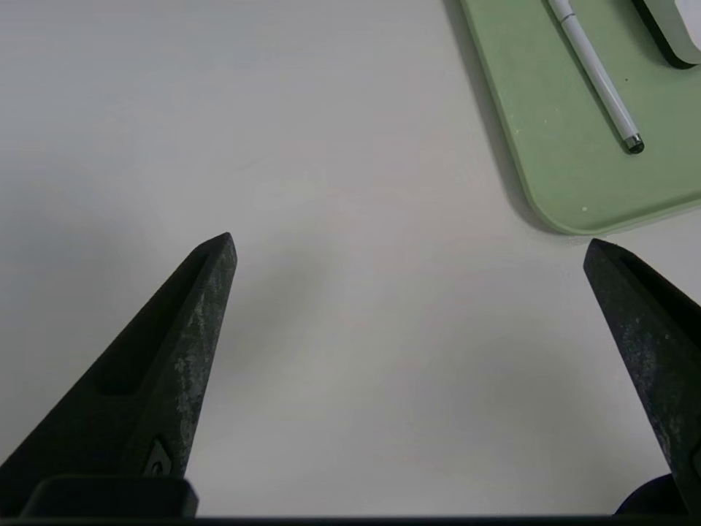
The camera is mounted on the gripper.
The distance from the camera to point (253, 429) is 26 cm.
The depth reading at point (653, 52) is 28 cm.
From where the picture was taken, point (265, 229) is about 27 cm away.
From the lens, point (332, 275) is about 27 cm away.
